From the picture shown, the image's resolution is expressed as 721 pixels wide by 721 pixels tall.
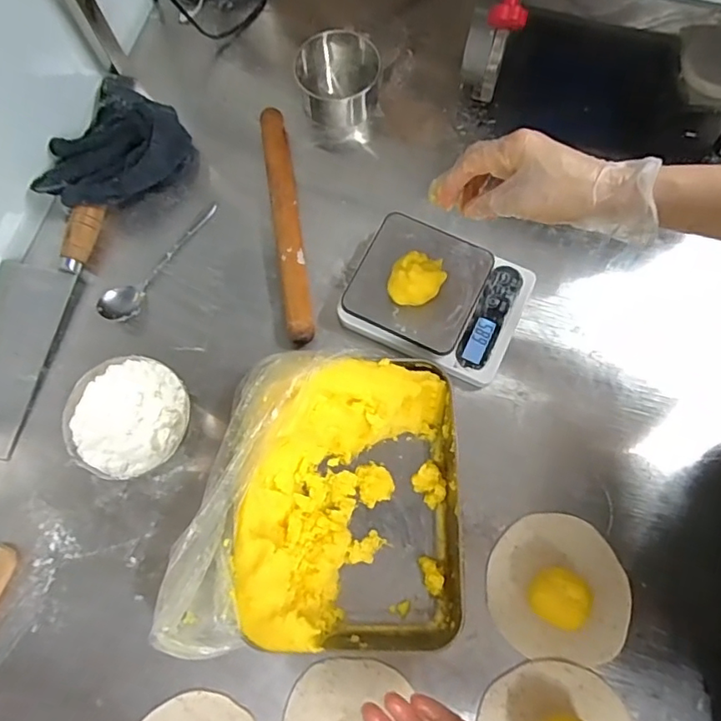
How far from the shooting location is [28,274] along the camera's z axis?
606mm

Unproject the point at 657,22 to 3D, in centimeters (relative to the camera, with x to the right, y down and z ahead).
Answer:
(38.8, -44.2, 71.7)

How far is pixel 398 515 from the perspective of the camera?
529 millimetres

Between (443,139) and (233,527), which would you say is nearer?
(233,527)

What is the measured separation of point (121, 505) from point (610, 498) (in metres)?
0.472

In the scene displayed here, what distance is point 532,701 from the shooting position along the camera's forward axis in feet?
1.540

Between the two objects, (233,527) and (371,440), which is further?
(371,440)

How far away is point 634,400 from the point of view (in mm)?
551

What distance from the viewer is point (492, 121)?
646 mm

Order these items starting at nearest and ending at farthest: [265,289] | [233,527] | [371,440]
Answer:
[233,527] → [371,440] → [265,289]

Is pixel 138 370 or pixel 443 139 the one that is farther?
pixel 443 139

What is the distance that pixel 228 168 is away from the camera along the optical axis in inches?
34.18

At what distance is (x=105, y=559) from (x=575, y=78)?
79.4 centimetres

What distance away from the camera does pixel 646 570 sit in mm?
504

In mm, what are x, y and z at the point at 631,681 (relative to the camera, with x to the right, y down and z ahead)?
(236, 279, 477)

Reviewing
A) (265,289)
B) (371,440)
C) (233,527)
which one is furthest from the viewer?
(265,289)

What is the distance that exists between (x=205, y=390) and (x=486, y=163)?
35.6cm

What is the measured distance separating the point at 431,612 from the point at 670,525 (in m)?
0.238

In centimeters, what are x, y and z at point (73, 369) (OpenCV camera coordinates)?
(-30.1, 0.9, 57.3)

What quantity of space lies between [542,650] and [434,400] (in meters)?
0.240

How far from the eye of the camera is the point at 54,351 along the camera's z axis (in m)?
0.583

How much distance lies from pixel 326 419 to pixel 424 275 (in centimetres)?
16.3

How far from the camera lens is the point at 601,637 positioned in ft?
1.590
